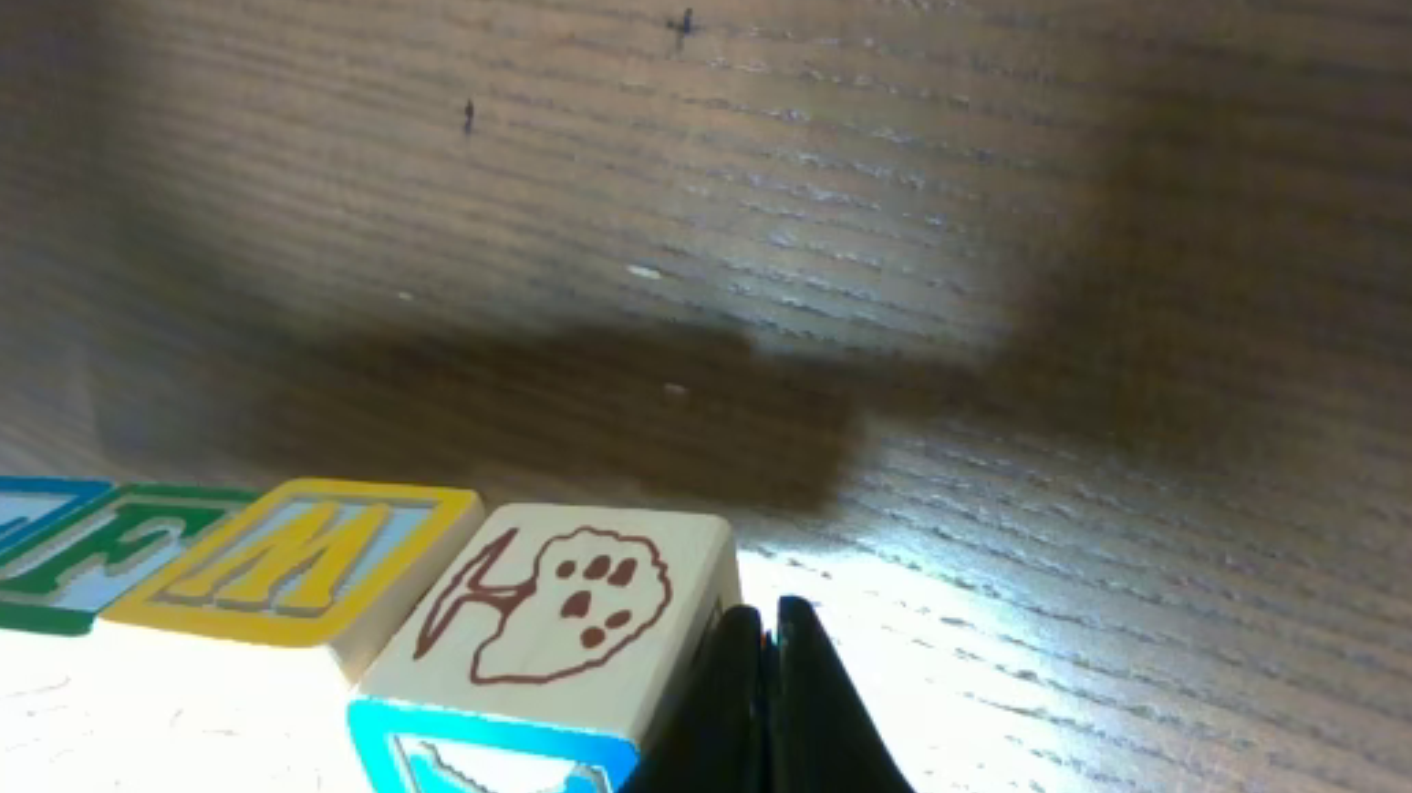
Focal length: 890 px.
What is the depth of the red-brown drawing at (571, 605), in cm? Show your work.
Actual size ~ 2.6 cm
Edges: (433, 605), (666, 605)
Size in pixels = 666 - 433 = 233 px
Depth = focal length * actual size / size in pixels = 890 * 2.6 / 233 = 9.9 cm
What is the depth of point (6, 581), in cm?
11.1
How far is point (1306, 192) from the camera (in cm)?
10.1
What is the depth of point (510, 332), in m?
0.140
